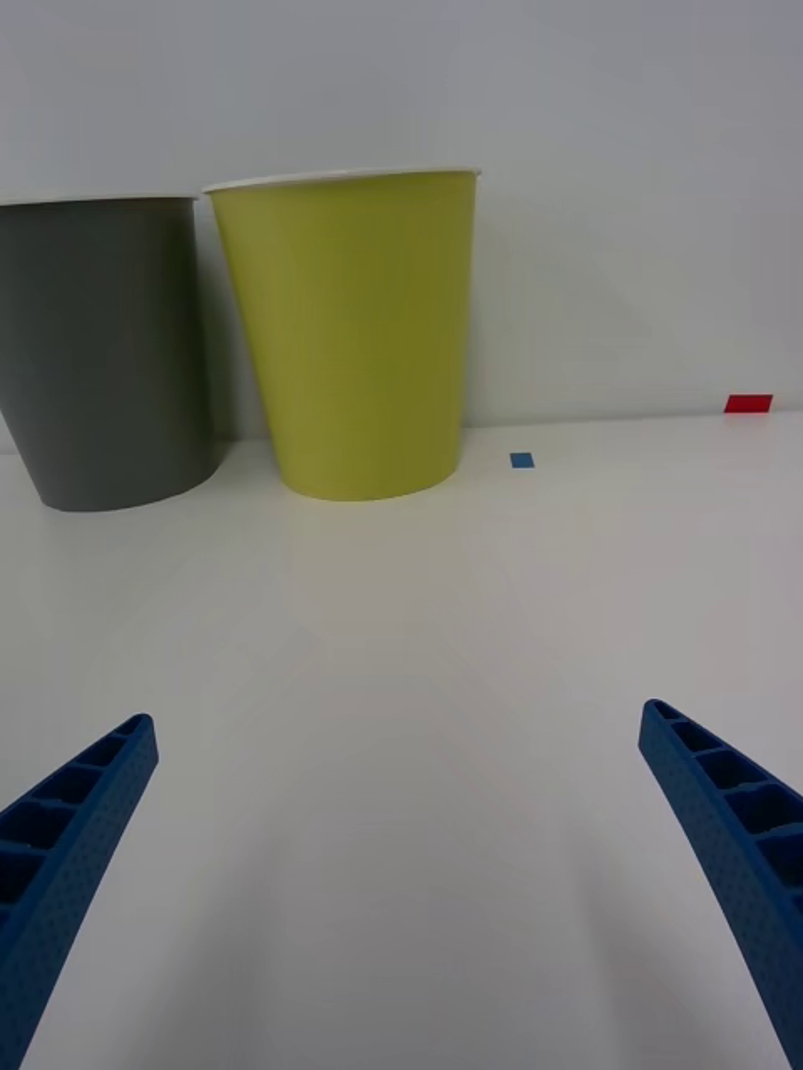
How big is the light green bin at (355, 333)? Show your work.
Physical size ≈ 22.9 cm
Edge pixels: (341, 175), (358, 501)
Apparent size = √((358 − 341)² + (501 − 175)²) = 326 px
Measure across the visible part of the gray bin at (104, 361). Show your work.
Physical size ≈ 23.2 cm
Edge pixels: (97, 200), (117, 509)
Apparent size = √((117 − 97)² + (509 − 200)²) = 310 px
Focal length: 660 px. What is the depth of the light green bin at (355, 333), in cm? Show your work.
Depth = focal length × physical size / apparent size = 660 × 22.9 / 326 = 46.4 cm
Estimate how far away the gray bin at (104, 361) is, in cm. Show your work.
Depth = focal length × physical size / apparent size = 660 × 23.2 / 310 = 49.4 cm
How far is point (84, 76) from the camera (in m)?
0.536
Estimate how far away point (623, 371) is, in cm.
64.7
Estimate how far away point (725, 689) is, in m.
0.302
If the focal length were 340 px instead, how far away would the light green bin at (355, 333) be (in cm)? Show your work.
Depth = focal length × physical size / apparent size = 340 × 22.9 / 326 = 23.9 cm
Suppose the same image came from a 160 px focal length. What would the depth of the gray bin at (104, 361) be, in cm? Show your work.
Depth = focal length × physical size / apparent size = 160 × 23.2 / 310 = 12.0 cm
